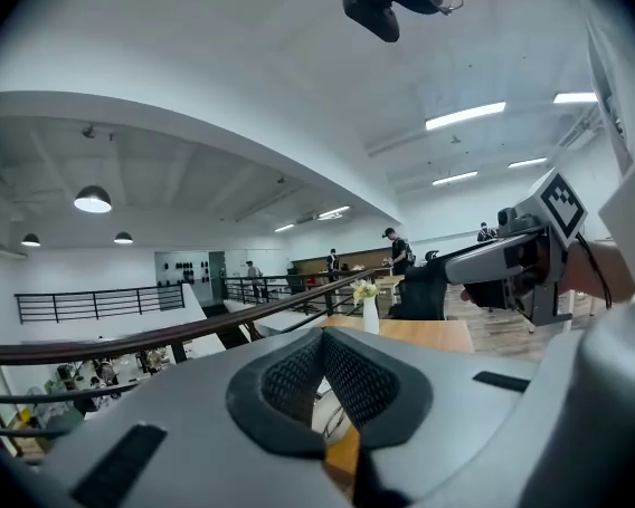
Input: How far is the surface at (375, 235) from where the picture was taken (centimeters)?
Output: 609.7
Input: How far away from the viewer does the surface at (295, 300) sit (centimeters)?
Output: 131.9
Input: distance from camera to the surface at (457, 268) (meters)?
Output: 0.138
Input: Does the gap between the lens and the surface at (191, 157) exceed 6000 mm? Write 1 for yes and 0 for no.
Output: 0
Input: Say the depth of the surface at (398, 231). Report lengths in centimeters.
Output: 588.0
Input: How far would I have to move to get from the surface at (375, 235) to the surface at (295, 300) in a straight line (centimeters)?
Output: 542.0
